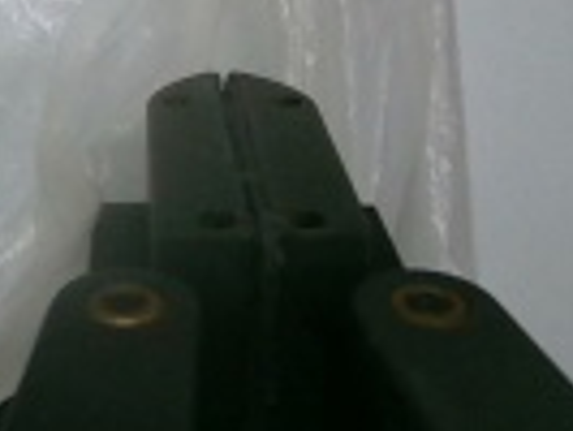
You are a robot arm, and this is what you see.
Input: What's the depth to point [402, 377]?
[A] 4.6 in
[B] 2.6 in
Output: B
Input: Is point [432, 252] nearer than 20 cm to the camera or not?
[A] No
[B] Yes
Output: B
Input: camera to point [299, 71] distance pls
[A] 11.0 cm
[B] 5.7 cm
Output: A
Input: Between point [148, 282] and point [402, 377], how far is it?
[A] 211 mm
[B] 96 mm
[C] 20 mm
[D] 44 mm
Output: C
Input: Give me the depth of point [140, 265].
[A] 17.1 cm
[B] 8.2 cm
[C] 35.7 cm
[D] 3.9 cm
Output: B
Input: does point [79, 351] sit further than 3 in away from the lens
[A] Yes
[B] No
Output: B
